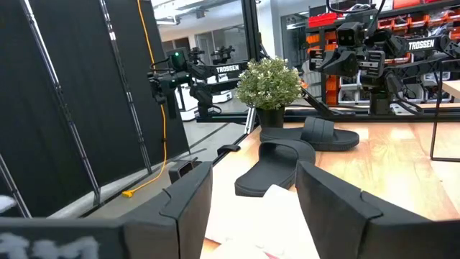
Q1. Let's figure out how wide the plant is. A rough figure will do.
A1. 17 cm.

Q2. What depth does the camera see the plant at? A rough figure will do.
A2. 59 cm.

